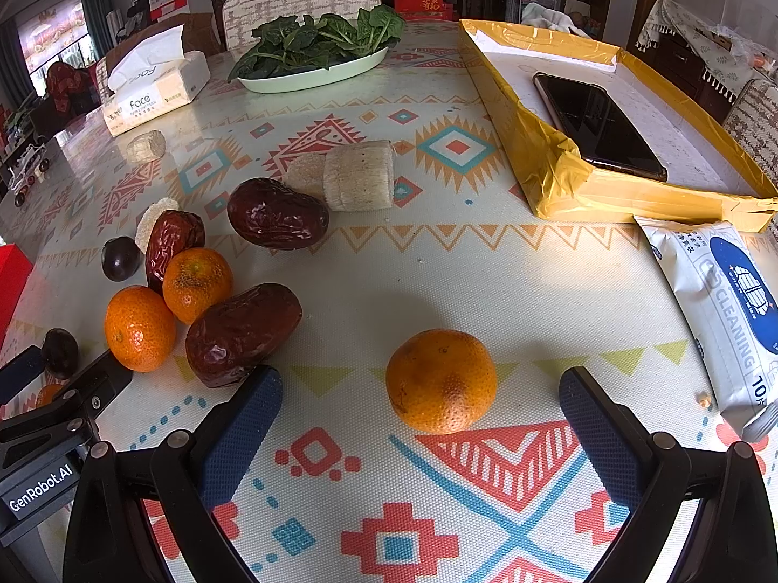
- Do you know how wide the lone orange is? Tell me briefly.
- About 3.3 cm across.
